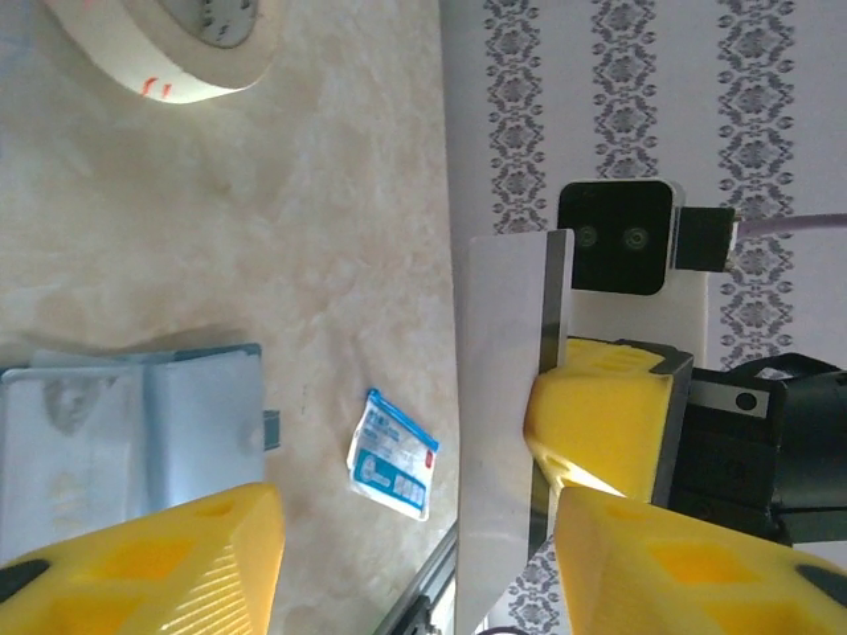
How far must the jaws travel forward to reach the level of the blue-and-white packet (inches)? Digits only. 12.0
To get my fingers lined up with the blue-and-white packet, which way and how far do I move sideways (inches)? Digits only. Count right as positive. -0.9
